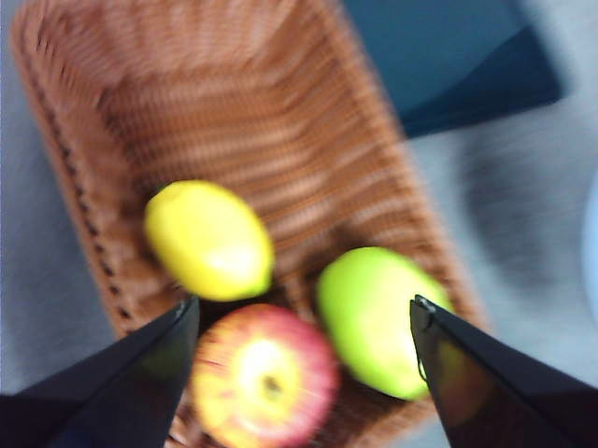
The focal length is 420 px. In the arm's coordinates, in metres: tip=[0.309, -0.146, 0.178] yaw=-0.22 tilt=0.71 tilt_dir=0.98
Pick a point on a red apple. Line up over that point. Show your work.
Red apple: at (264, 374)
Spot straight below the gripper: (250, 338)
Gap right in the image ≈ 0.008 m
Gap up in the image ≈ -0.017 m
Image right, in the arm's axes = (cos(yaw), sin(yaw)) = (cos(-0.22), sin(-0.22)) = (0.976, -0.218)
Image up, in the arm's axes = (-sin(yaw), cos(yaw)) = (0.218, 0.976)
Move = gap right * image right + gap up * image up = 0.008 * (0.976, -0.218) + (-0.017) * (0.218, 0.976) = (0.004, -0.018) m
Goal = tip + move = (0.309, -0.146) + (0.004, -0.018) = (0.313, -0.164) m
Distance to move = sqrt(0.004^2 + (-0.018)^2) = 0.018 m
Lined up to begin with (within 0.02 m)? 0.018 < 0.02, so yes
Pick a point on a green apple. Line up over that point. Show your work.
Green apple: at (373, 316)
Spot straight below the gripper: (250, 338)
Gap right in the image ≈ 0.067 m
Gap up in the image ≈ 0.012 m
Image right, in the arm's axes = (cos(yaw), sin(yaw)) = (cos(-0.22), sin(-0.22)) = (0.976, -0.218)
Image up, in the arm's axes = (-sin(yaw), cos(yaw)) = (0.218, 0.976)
Move = gap right * image right + gap up * image up = 0.067 * (0.976, -0.218) + 0.012 * (0.218, 0.976) = (0.068, -0.003) m
Goal = tip + move = (0.309, -0.146) + (0.068, -0.003) = (0.377, -0.149) m
Distance to move = sqrt(0.068^2 + (-0.003)^2) = 0.068 m
Lined up to begin with (within 0.02 m)? 0.068 >= 0.02, so no
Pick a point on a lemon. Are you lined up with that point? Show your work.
Lemon: at (208, 240)
Spot straight below the gripper: (250, 338)
Gap right in the image ≈ -0.022 m
Gap up in the image ≈ 0.051 m
Image right, in the arm's axes = (cos(yaw), sin(yaw)) = (cos(-0.22), sin(-0.22)) = (0.976, -0.218)
Image up, in the arm's axes = (-sin(yaw), cos(yaw)) = (0.218, 0.976)
Move = gap right * image right + gap up * image up = -0.022 * (0.976, -0.218) + 0.051 * (0.218, 0.976) = (-0.010, 0.055) m
Goal = tip + move = (0.309, -0.146) + (-0.010, 0.055) = (0.299, -0.091) m
Distance to move = sqrt((-0.010)^2 + 0.055^2) = 0.056 m
Lined up (within 0.02 m)? 0.056 >= 0.02, so no
